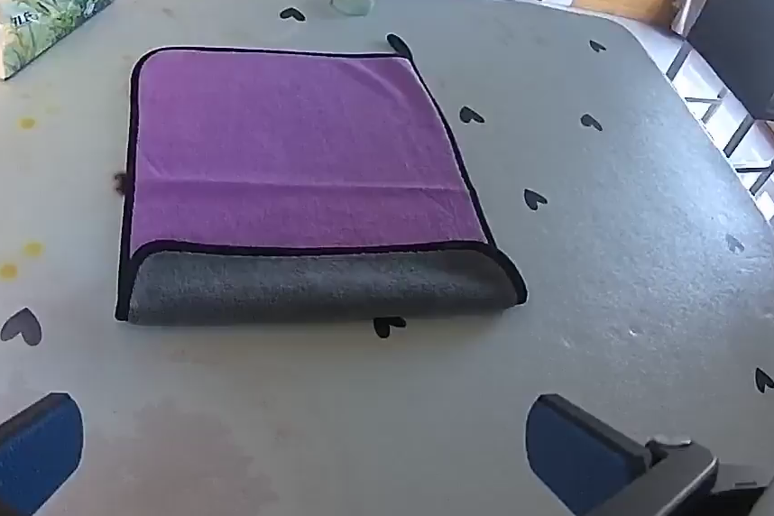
If this photo were placed immediately to the left of another photo, would the tissue box at x=32, y=1 be closer to the join than to this photo's outer edge?
1: no
2: yes
=> 1: no
Which half of a non-mirrored copy of this photo contains the part of the tissue box at x=32, y=1, right or left?
1: right
2: left
=> 2: left
